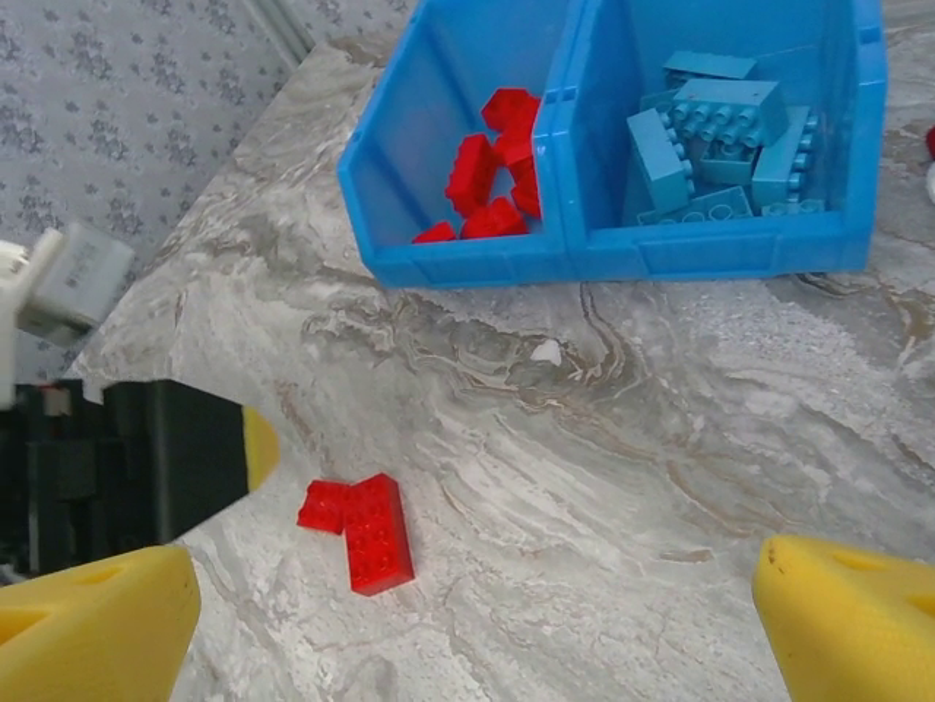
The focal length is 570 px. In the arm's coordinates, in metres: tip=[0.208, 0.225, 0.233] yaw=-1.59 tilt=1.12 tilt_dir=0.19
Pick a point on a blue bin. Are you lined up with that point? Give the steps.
Blue bin: pixel (468, 263)
Where the gripper would land if it went straight down: (674, 692)
Error right in the image ≈ -0.072 m
Error up in the image ≈ 0.247 m
Image right, in the arm's axes = (cos(yaw), sin(yaw)) = (cos(-1.59), sin(-1.59)) = (-0.019, -1.000)
Image up, in the arm's axes = (-sin(yaw), cos(yaw)) = (1.000, -0.019)
Move = error right × image right + error up × image up = -0.072 × (-0.019, -1.000) + 0.247 × (1.000, -0.019) = (0.248, 0.067) m
Target = tip + move = (0.208, 0.225) + (0.248, 0.067) = (0.456, 0.292) m
Distance to move = √(0.248² + 0.067²) = 0.257 m
Lined up (within 0.02 m)? 0.257 ≥ 0.02, so no
